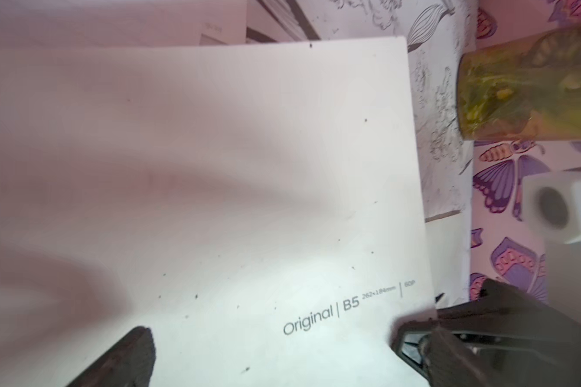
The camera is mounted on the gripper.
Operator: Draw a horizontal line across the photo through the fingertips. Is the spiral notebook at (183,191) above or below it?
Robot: Above.
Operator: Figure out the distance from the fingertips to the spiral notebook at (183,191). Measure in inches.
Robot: Roughly 2.6 in.
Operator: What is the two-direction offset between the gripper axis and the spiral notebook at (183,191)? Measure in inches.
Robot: 1.7 in left / 1.3 in up.
